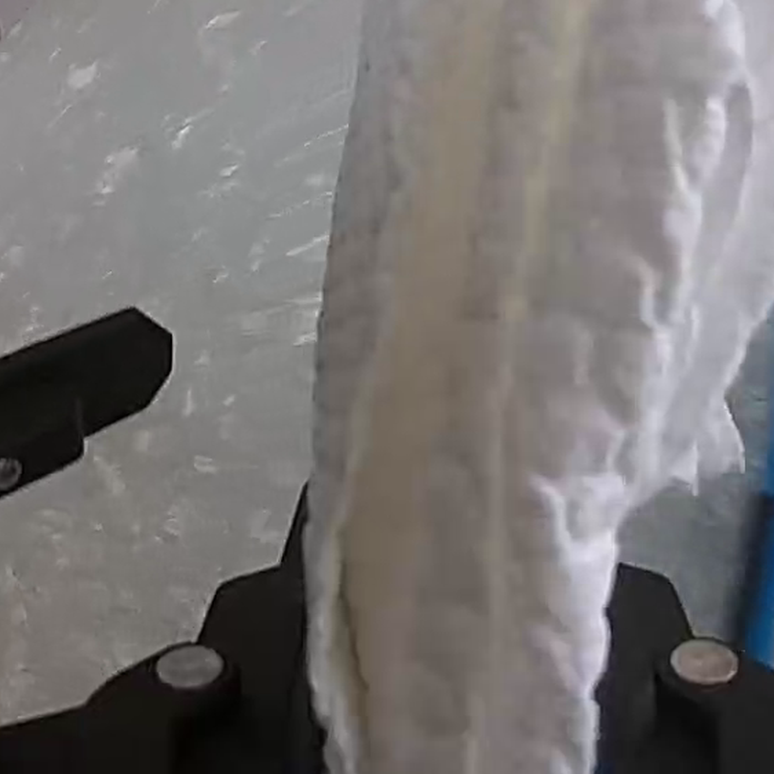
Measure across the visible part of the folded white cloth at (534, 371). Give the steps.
Physical size ≈ 4.6 cm
Endpoints: (318, 316), (732, 422)
Size in pixels = √((732 - 318)² + (422 - 316)²) = 427 px
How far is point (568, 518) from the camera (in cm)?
7.0
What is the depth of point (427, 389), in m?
0.08
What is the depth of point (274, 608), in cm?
9.0
